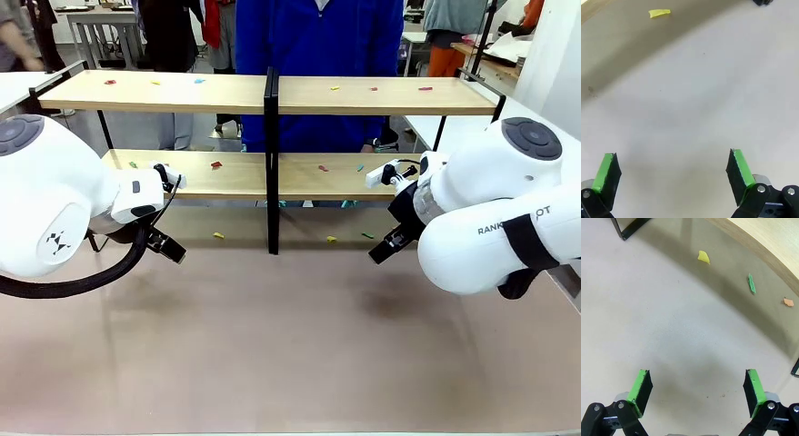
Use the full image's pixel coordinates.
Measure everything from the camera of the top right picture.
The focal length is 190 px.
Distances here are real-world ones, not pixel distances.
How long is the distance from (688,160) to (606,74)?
156mm

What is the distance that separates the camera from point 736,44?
24.3 centimetres

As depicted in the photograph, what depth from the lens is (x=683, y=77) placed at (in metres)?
0.24

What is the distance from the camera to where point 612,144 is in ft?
0.79

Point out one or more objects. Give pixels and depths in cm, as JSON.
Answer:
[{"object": "yellow scrap", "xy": [659, 13], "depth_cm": 24.7}]

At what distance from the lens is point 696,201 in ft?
0.77

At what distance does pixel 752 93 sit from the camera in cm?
24.0

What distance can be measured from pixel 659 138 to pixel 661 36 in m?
0.13

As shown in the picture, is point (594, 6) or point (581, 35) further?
point (581, 35)

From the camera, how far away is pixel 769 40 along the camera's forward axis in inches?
9.56

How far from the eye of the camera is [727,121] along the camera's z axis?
23.8 centimetres

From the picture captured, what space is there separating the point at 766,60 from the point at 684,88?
0.12 m

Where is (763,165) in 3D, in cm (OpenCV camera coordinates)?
(9.7, 7.3, 23.5)

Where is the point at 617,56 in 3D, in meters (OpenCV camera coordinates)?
(-0.097, -0.071, 0.246)

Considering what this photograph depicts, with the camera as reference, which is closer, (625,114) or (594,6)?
(594,6)

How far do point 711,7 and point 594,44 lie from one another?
0.18m

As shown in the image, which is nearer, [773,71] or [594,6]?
[594,6]

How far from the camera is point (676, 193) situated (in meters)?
0.23
